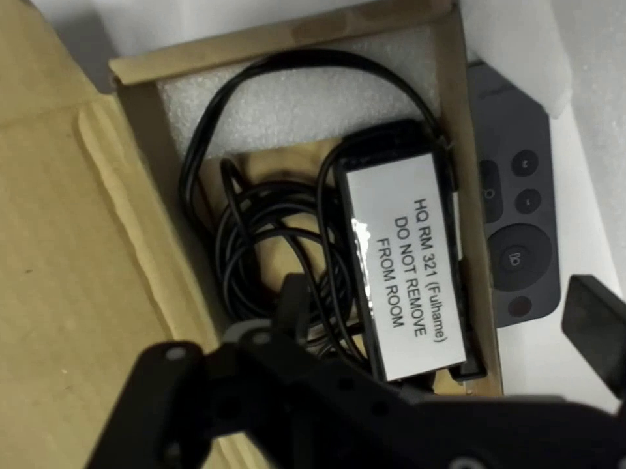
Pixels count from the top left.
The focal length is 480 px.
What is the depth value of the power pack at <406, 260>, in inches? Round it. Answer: 8
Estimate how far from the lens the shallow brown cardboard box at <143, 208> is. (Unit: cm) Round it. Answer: 19
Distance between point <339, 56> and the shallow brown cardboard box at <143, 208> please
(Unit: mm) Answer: 98
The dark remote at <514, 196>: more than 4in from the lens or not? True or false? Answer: True.
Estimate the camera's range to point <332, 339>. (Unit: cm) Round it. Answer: 24
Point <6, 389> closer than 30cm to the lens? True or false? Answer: True.
